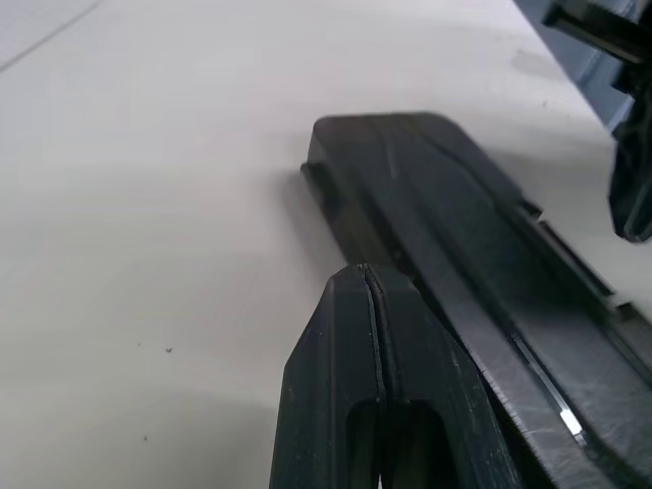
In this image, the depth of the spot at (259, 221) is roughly 16 cm.
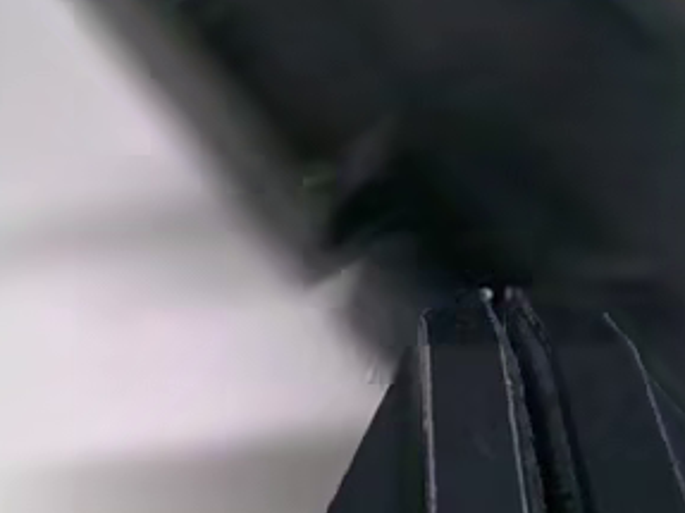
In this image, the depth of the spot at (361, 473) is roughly 7 cm.
